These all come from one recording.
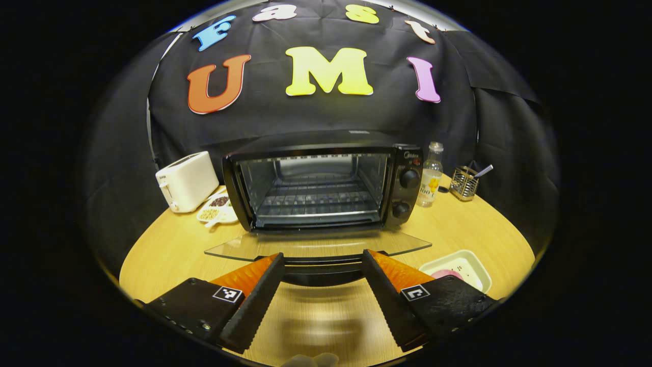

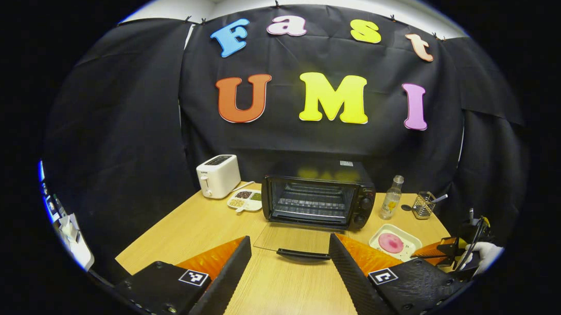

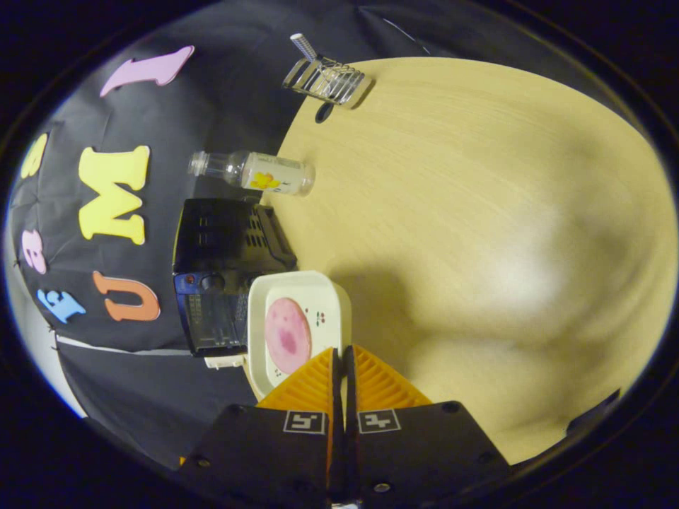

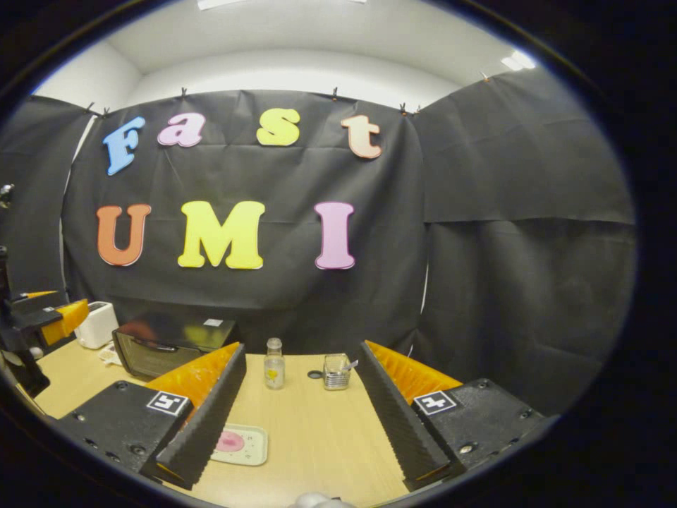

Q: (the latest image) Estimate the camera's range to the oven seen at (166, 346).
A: 393 mm
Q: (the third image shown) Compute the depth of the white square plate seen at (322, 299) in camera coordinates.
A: 173 mm
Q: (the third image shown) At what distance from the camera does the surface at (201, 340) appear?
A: 432 mm
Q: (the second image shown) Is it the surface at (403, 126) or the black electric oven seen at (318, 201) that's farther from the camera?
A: the surface at (403, 126)
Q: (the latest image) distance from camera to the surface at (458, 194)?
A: 846 mm
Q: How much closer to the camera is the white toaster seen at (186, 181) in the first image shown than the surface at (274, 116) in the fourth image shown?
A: 568 mm
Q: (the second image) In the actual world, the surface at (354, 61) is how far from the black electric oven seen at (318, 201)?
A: 750 mm
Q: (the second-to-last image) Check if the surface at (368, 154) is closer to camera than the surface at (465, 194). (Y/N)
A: N
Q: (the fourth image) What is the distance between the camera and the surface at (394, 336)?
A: 1002 mm
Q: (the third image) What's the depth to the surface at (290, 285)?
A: 204 mm
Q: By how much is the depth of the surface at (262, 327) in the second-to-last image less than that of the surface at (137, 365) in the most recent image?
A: 134 mm
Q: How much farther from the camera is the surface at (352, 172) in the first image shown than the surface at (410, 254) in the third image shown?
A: 258 mm
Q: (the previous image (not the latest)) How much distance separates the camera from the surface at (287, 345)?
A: 200 mm
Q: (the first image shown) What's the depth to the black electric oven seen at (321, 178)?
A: 440 mm
